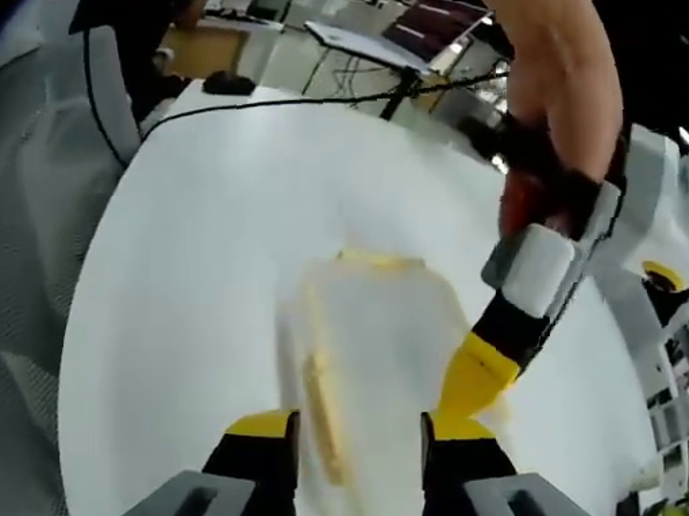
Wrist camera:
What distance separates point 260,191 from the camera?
283 mm.

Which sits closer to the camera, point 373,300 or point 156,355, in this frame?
Point 156,355.

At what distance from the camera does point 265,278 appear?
218 mm.

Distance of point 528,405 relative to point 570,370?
161 mm.

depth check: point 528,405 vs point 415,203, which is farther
Point 415,203.

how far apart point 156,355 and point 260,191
191 mm.

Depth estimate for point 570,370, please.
310 mm.

